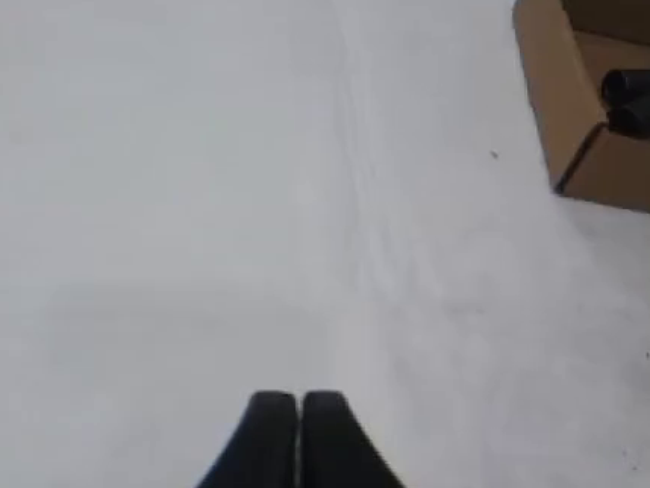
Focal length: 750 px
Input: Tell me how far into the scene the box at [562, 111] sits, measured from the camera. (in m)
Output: The box at [562, 111] sits about 0.345 metres away.
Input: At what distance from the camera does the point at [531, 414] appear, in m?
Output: 0.257 metres.
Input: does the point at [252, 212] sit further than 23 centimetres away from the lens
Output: Yep
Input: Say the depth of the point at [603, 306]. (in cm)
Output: About 29.9 centimetres from the camera.
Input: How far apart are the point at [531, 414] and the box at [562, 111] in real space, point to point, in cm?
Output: Roughly 15.2 centimetres.
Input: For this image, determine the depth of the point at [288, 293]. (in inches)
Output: 10.6 inches, roughly.
